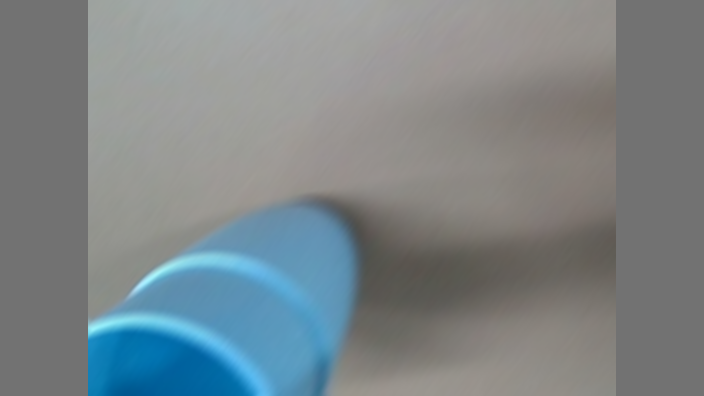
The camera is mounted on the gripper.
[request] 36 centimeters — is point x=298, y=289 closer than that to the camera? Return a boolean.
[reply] True
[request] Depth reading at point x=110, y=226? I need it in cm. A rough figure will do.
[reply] 38 centimeters
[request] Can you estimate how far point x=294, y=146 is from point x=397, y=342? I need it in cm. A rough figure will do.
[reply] 11 centimeters
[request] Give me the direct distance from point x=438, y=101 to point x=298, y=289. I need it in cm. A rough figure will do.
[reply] 12 centimeters
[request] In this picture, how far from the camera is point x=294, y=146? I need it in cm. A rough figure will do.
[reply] 34 centimeters
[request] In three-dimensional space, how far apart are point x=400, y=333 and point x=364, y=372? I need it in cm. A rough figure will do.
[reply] 3 centimeters
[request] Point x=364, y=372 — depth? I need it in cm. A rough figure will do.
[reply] 37 centimeters
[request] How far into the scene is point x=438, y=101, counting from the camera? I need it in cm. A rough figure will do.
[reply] 32 centimeters
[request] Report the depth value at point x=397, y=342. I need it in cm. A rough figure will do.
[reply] 36 centimeters
